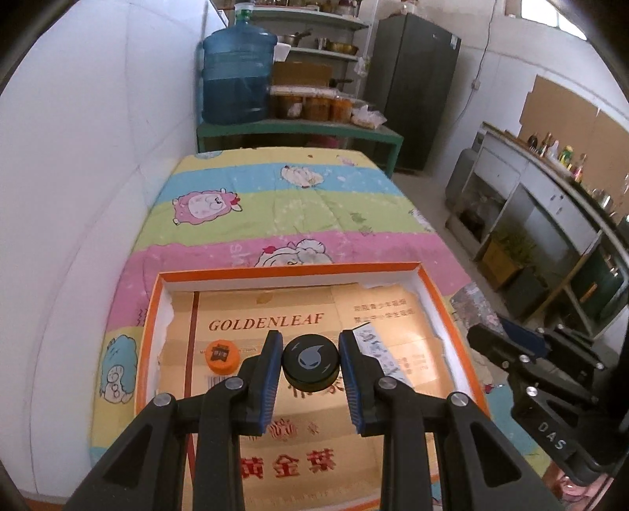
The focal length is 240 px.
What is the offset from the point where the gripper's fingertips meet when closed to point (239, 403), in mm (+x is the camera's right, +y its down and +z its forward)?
(-24, 8, -61)

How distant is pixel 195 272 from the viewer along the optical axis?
22.4 centimetres

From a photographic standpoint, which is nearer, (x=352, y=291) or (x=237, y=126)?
(x=352, y=291)

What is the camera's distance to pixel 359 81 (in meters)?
1.422

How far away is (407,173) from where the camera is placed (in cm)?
193.7

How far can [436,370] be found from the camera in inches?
8.28

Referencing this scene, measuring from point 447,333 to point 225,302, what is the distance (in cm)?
23.8

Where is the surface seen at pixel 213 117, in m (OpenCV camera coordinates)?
(-0.355, -0.568, 0.686)

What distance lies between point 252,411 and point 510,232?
1522 mm

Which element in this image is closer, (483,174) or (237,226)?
(237,226)

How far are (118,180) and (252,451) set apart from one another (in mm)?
360

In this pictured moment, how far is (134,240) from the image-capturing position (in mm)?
297

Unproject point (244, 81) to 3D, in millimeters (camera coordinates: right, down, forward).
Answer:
(-235, -678, 626)

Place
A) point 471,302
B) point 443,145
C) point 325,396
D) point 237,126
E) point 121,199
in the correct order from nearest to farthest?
point 471,302, point 325,396, point 121,199, point 237,126, point 443,145

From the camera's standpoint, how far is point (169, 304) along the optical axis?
0.737ft

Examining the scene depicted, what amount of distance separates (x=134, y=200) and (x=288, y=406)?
1.188ft

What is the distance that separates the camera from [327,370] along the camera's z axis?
10.7cm

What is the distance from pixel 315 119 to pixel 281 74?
0.793 feet

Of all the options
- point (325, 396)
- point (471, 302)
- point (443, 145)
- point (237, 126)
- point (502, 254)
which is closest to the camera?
point (471, 302)

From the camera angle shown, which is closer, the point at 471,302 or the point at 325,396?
the point at 471,302

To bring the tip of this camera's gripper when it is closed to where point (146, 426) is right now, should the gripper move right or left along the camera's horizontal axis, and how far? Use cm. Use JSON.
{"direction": "left", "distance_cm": 4.9}

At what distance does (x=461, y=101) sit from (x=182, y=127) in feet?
7.097

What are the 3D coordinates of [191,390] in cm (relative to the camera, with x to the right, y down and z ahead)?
(-10.0, 9.7, 16.7)

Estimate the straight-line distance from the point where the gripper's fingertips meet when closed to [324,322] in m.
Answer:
0.109

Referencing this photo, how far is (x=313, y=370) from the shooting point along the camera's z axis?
0.352 feet

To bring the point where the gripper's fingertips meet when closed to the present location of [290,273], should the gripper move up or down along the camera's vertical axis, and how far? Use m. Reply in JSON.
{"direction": "up", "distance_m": 0.036}

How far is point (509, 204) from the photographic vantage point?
2.956ft
